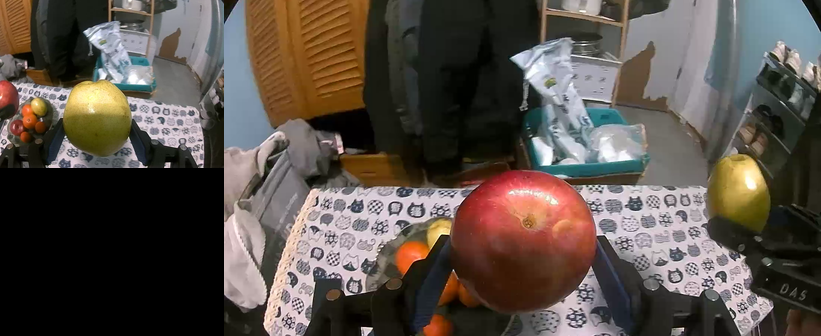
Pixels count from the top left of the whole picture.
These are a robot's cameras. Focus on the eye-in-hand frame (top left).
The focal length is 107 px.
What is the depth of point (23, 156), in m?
0.056
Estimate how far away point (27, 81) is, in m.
0.934
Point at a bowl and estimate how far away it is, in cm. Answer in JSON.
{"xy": [49, 118], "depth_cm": 40.7}
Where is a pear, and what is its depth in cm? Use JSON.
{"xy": [97, 118], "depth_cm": 7.9}
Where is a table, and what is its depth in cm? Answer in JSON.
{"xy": [162, 125], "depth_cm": 36.0}
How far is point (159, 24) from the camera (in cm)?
73.2
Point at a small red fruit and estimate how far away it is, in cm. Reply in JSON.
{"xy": [17, 127], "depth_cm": 32.1}
